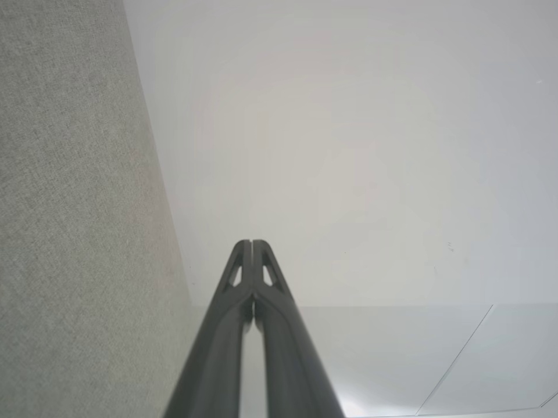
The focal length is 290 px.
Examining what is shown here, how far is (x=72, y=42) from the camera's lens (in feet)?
0.650

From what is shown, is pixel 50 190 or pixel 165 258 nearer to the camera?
pixel 50 190

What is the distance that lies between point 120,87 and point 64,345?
0.795 ft

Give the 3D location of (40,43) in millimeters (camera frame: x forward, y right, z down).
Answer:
(164, -149, -105)

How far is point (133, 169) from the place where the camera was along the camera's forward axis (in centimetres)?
30.0

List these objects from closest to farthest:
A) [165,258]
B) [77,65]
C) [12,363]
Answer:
[12,363], [77,65], [165,258]

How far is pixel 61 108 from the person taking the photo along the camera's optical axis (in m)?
0.183

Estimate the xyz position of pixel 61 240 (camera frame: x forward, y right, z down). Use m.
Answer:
(0.178, -0.146, 0.021)

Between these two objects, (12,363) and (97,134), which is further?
(97,134)

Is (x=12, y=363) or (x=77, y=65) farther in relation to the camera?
(x=77, y=65)

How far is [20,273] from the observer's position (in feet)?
0.473

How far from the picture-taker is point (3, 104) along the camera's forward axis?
137 millimetres

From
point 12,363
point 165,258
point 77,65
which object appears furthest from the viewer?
point 165,258

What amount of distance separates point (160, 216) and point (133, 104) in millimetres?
152

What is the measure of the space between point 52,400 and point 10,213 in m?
0.124

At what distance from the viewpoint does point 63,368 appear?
0.172 metres

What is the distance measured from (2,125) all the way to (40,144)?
27mm

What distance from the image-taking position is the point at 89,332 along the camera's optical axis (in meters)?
0.201

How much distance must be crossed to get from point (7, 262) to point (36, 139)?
0.075 metres

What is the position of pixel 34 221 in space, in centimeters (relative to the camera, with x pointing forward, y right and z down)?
(15.5, -14.5, 0.7)

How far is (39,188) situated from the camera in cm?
16.1

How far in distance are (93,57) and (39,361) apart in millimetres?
233

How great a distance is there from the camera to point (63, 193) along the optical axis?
0.594 feet
